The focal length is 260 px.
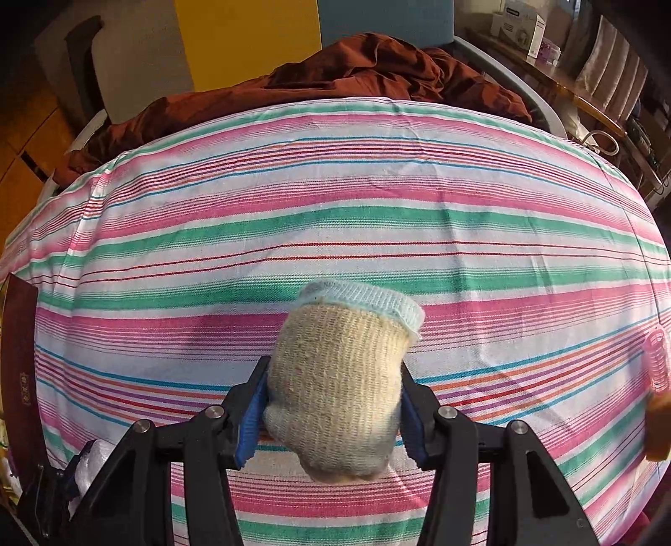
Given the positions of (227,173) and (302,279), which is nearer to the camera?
(302,279)

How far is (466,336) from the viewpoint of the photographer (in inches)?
5.51

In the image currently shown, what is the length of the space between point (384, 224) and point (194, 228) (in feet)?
0.46

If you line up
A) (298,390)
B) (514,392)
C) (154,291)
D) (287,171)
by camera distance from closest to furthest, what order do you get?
(298,390)
(514,392)
(154,291)
(287,171)

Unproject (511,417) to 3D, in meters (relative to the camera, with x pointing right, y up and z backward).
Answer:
(0.116, -0.079, -0.120)

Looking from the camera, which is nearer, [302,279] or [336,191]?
[302,279]

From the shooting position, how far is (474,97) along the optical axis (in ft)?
0.87

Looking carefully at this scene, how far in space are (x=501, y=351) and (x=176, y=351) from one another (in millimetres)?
210

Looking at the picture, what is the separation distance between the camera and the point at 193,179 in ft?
0.63

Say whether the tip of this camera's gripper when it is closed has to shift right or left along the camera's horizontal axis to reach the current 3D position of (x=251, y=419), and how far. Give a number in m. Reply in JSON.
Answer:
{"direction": "left", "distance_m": 0.028}

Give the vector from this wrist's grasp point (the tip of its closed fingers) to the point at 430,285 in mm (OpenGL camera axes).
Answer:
(61, 41, -21)

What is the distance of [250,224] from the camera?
0.561 ft

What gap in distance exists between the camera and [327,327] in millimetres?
97

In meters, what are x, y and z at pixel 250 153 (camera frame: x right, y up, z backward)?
(-0.071, 0.124, -0.197)

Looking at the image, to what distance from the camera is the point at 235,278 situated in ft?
0.52

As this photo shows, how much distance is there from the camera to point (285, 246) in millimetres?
163

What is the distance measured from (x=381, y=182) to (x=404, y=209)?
29 mm

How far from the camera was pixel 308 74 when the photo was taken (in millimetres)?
254

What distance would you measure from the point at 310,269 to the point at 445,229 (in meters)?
0.10

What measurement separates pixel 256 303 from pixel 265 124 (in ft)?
0.61

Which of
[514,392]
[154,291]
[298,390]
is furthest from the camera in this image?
[154,291]

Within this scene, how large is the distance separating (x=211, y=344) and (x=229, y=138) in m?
0.20

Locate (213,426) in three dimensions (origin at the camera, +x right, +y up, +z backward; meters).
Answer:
(-0.036, -0.041, -0.067)

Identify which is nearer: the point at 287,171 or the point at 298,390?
the point at 298,390

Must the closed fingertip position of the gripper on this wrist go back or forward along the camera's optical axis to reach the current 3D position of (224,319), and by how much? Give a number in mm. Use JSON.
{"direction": "forward", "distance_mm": 21}

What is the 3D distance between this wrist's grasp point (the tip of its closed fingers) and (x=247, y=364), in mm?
51

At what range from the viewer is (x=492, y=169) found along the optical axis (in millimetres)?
181
